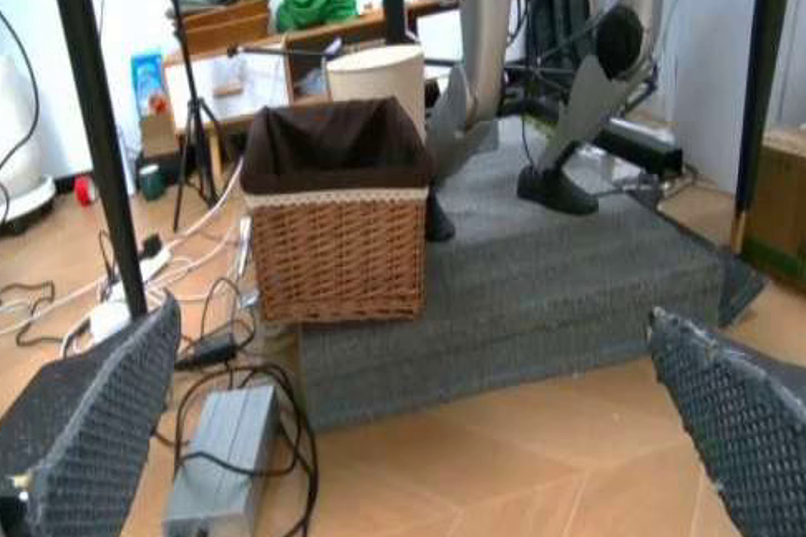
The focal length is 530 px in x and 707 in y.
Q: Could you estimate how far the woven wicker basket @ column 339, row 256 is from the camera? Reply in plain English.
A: The camera sees the woven wicker basket @ column 339, row 256 at a depth of 921 mm.
